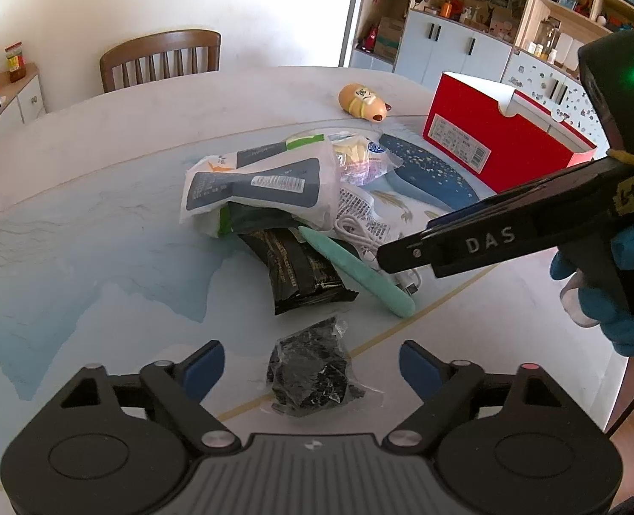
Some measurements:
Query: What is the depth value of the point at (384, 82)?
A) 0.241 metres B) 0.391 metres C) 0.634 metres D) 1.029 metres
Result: C
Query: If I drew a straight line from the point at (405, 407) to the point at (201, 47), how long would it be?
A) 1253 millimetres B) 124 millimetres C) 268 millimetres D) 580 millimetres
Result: A
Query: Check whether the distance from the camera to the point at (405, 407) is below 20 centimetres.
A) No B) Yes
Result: B
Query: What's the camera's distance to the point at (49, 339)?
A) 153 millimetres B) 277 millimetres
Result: A
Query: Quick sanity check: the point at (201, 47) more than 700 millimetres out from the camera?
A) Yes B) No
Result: A
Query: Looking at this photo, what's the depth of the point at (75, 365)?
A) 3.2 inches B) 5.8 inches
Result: B
